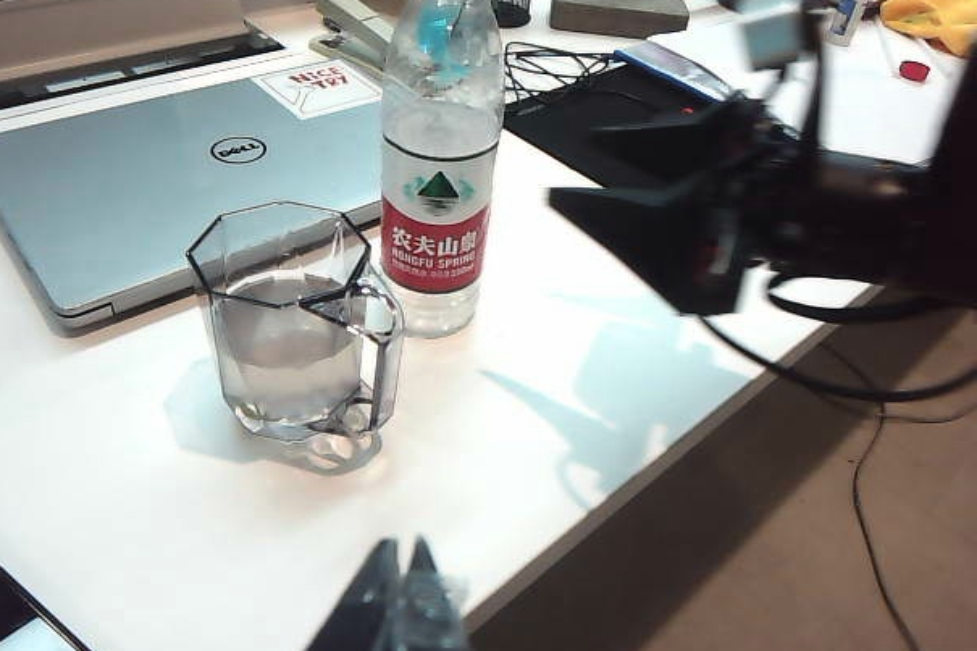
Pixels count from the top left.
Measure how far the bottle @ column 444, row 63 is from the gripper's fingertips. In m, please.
0.281

